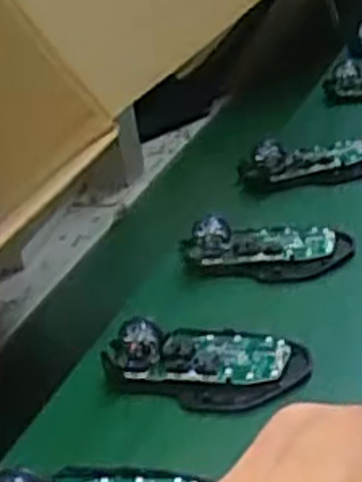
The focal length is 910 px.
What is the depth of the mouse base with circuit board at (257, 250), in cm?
62.6
